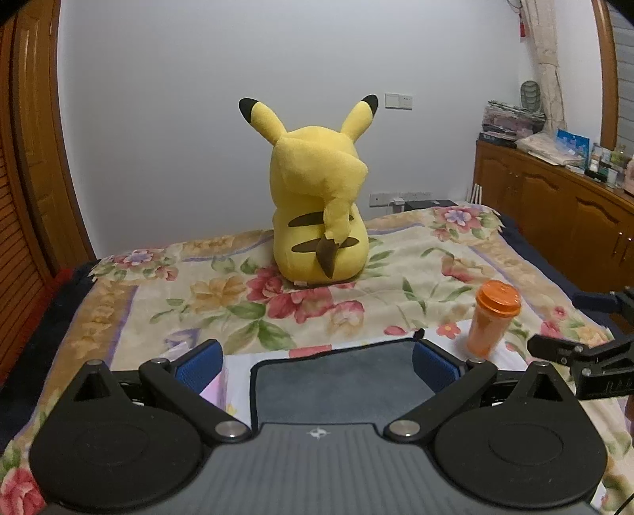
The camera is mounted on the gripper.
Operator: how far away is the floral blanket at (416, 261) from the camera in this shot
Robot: That's 77.4 cm.
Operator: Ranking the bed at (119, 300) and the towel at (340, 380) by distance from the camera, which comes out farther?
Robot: My answer is the bed.
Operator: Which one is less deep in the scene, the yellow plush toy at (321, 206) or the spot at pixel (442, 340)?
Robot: The spot at pixel (442, 340) is closer.
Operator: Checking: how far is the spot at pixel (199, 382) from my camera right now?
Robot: 11.3 cm.
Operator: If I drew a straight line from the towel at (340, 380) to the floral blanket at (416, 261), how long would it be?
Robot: 45.4 cm
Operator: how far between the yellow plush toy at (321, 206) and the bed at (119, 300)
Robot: Somewhere around 54.9 cm.
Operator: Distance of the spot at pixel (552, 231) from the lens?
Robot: Depth: 114.3 cm.
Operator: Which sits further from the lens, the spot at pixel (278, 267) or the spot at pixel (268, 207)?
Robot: It's the spot at pixel (268, 207).
